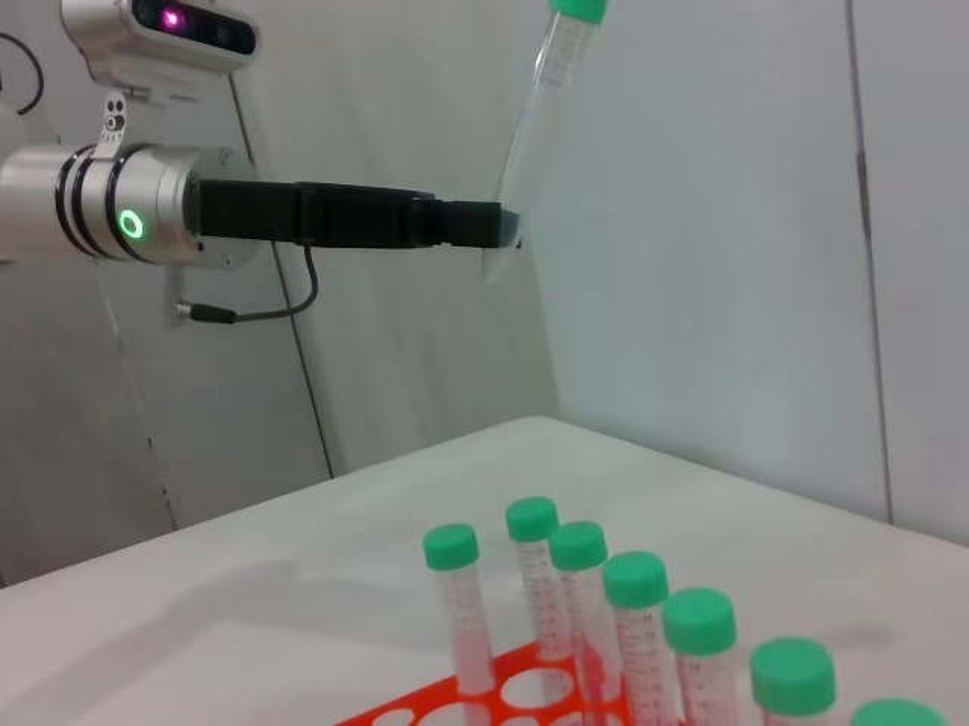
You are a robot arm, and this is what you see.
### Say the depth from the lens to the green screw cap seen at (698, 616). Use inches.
Approx. 10.7 inches.

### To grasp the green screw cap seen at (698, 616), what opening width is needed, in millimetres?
Approx. 21 millimetres.

